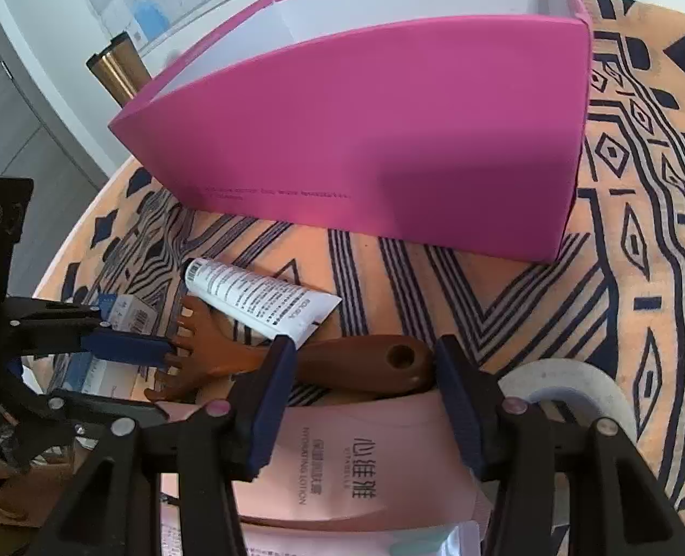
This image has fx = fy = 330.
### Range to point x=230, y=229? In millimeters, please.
224

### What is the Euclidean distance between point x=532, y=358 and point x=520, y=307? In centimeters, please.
2.2

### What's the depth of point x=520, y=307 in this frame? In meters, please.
0.120

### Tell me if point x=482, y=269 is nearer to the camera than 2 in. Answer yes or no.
no

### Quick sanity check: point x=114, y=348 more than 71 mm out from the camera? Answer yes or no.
yes

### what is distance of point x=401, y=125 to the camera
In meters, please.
0.097

